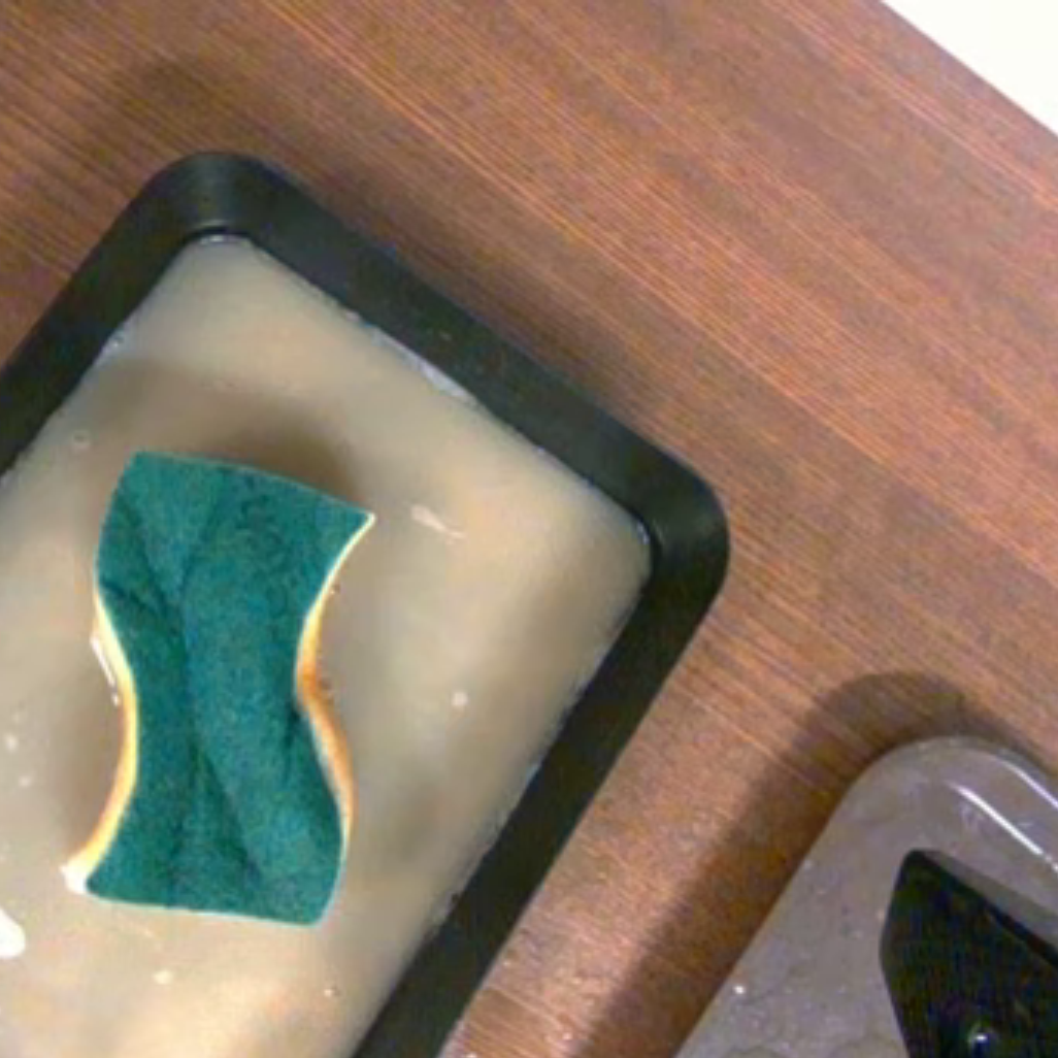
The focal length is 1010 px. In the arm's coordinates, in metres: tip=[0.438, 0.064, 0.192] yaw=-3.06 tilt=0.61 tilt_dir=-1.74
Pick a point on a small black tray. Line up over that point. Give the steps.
Small black tray: at (620, 521)
Going straight down, the gripper lands at: (286, 776)
Offset right in the image ≈ 0.102 m
Offset up in the image ≈ 0.074 m
Image right, in the arm's axes = (cos(yaw), sin(yaw)) = (cos(-3.06), sin(-3.06)) = (-0.997, -0.082)
Image up, in the arm's axes = (-sin(yaw), cos(yaw)) = (0.082, -0.997)
Move = offset right * image right + offset up * image up = 0.102 * (-0.997, -0.082) + 0.074 * (0.082, -0.997) = (-0.096, -0.082) m
Goal = tip + move = (0.438, 0.064) + (-0.096, -0.082) = (0.342, -0.018) m
Distance to move = sqrt((-0.096)^2 + (-0.082)^2) = 0.126 m
Lined up to begin with (within 0.02 m)? 0.126 >= 0.02, so no
